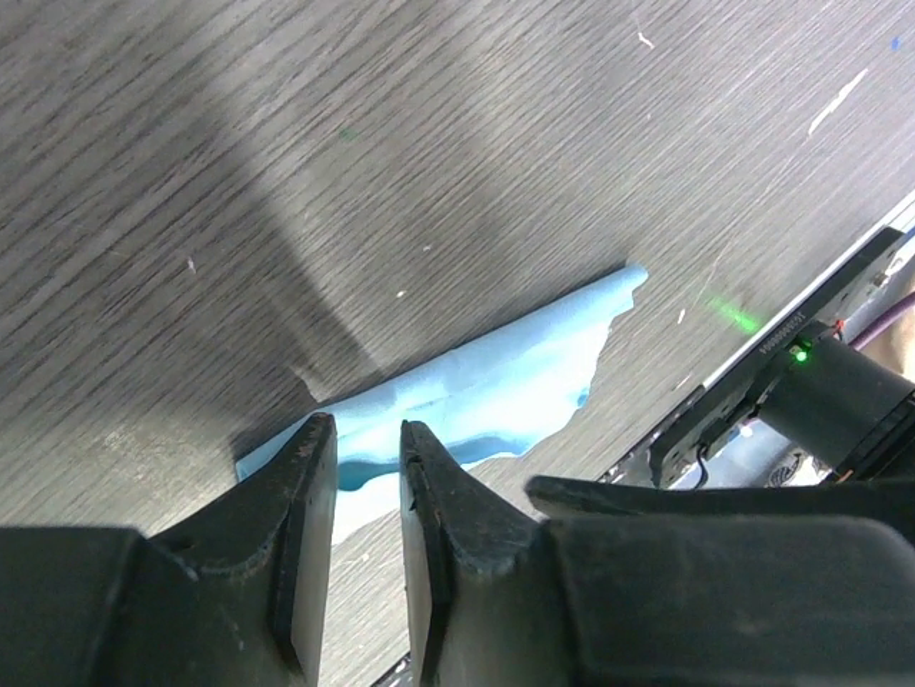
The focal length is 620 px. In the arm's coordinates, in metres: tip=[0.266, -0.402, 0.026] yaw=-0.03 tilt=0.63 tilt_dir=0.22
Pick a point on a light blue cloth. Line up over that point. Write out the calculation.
Light blue cloth: at (493, 394)
Where the gripper would land: (354, 411)
Gap right in the picture ≈ 0.049 m
Gap up in the picture ≈ -0.023 m, after correcting for the viewing angle (in raw pixels, the point is above the landing spot)
Picture right, in the arm's axes = (cos(yaw), sin(yaw)) = (cos(-0.03), sin(-0.03)) = (1.000, -0.030)
Picture up, in the arm's axes = (-sin(yaw), cos(yaw)) = (0.030, 1.000)
Move = gap right * picture right + gap up * picture up = 0.049 * (1.000, -0.030) + (-0.023) * (0.030, 1.000) = (0.048, -0.024) m
New position = tip + move = (0.266, -0.402) + (0.048, -0.024) = (0.314, -0.426) m
Distance to move = sqrt(0.048^2 + (-0.024)^2) = 0.054 m
Lined up to begin with (within 0.02 m)? 0.054 >= 0.02, so no
